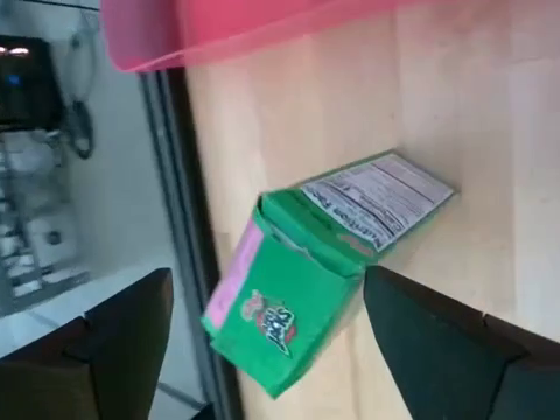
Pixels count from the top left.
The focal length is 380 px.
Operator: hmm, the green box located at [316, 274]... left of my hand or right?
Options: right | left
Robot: right
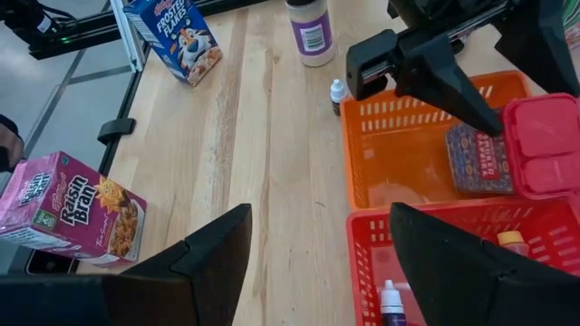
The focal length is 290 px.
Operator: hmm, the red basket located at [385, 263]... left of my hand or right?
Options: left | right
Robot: right
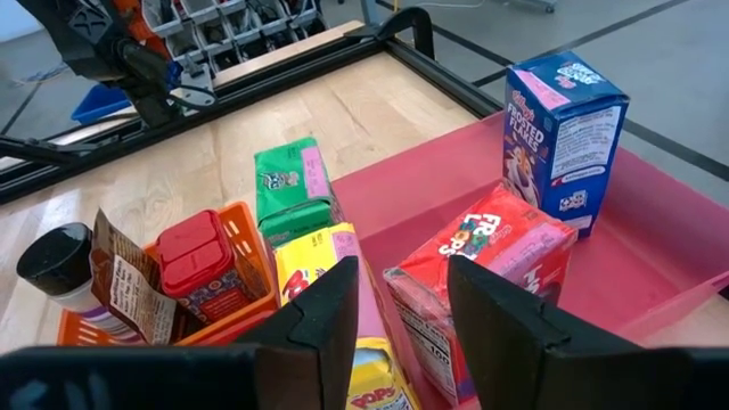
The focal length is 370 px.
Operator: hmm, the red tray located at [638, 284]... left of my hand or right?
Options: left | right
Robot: right
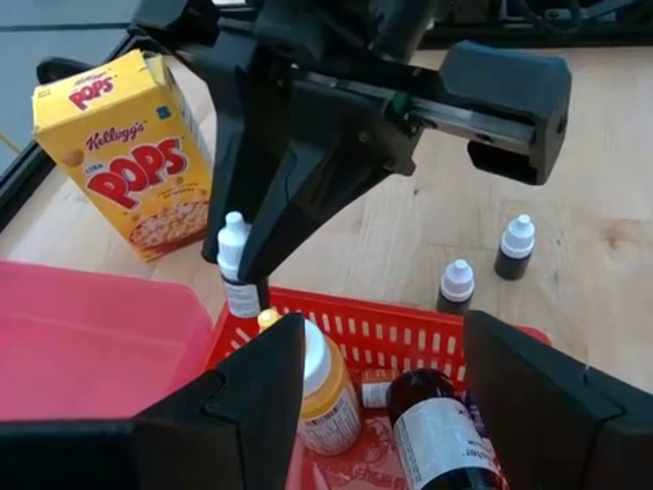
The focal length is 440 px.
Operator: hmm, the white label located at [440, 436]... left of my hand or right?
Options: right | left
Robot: right
